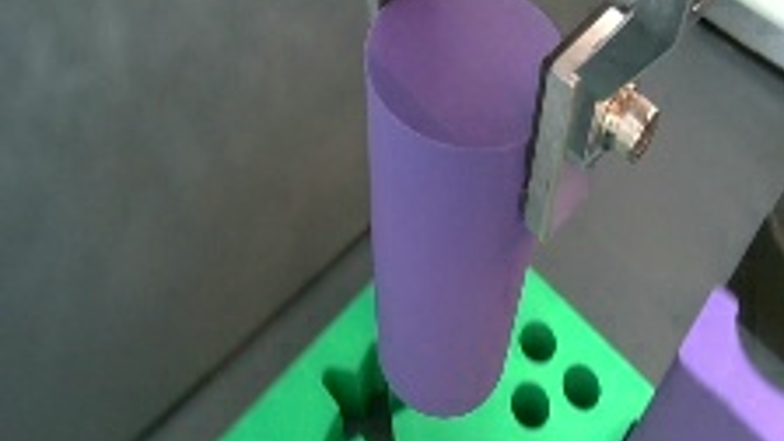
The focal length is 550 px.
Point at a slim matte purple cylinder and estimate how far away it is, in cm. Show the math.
Location: (453, 64)
Endpoints: (371, 186), (520, 206)
Span in the image = √((520 − 371)² + (206 − 186)²) = 150 px
True span ≈ 4.1 cm
Depth = focal length × true span ÷ span in the image = 550 × 4.1 ÷ 150 = 15.0 cm
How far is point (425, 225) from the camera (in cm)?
14.3
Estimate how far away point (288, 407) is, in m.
0.304
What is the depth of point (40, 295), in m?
0.308
